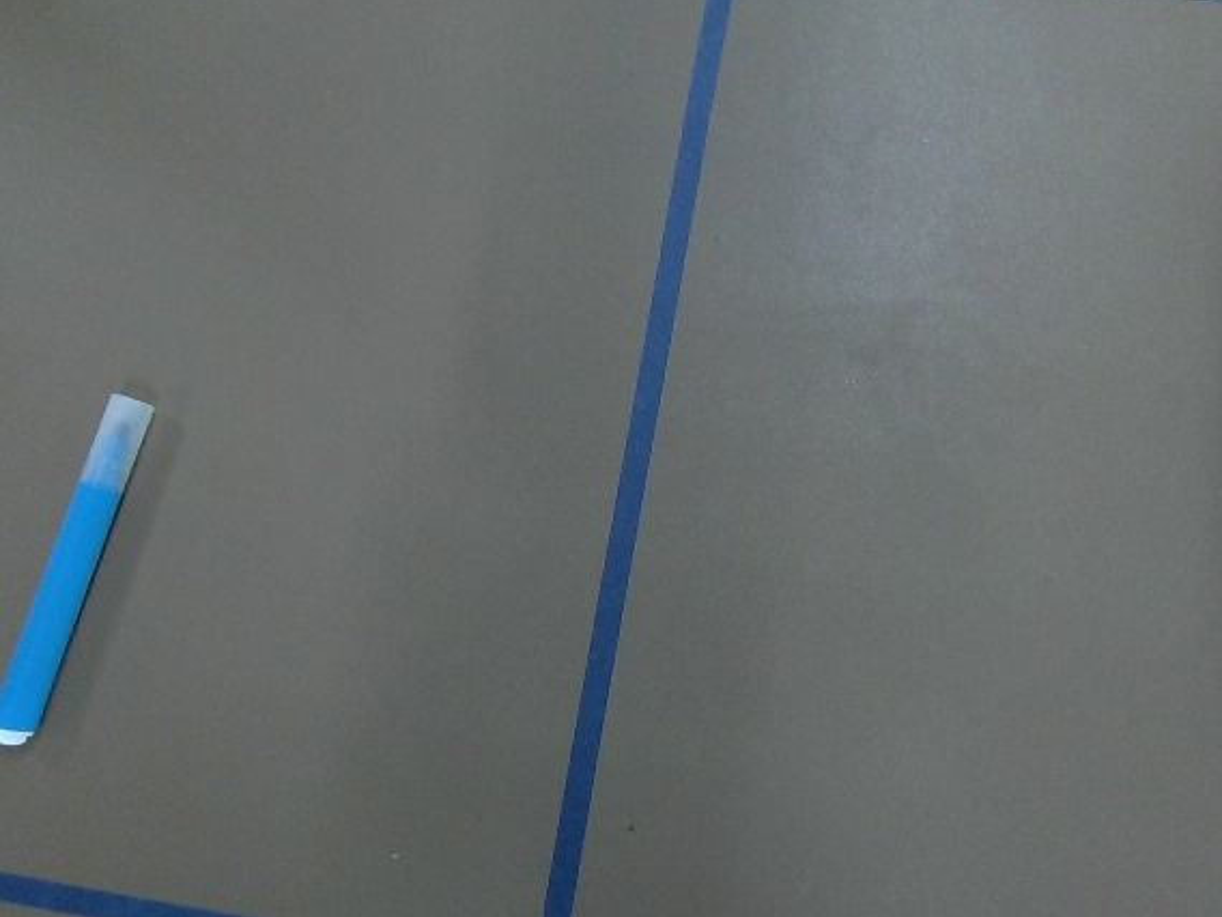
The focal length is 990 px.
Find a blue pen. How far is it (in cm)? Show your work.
Pixel: (35, 664)
Opposite edges: (6, 743), (134, 400)
Span in the image = √((134 - 6)² + (743 - 400)²) = 366 px
Physical span ≈ 13.2 cm
Distance = focal length × physical span / span in the image = 990 × 13.2 / 366 = 35.7 cm
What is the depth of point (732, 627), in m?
0.362
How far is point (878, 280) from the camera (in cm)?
37.9
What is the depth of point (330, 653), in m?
0.367
